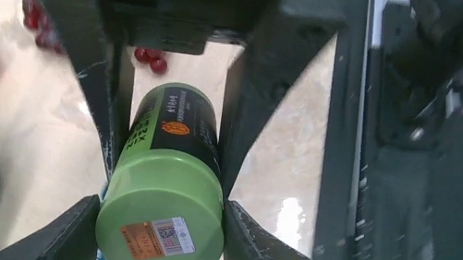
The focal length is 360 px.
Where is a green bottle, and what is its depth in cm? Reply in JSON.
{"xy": [159, 222], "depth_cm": 13.0}
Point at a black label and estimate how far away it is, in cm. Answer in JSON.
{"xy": [186, 122], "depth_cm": 17.0}
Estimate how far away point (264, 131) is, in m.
0.39
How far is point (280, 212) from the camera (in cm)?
35.5
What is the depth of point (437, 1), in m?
0.30
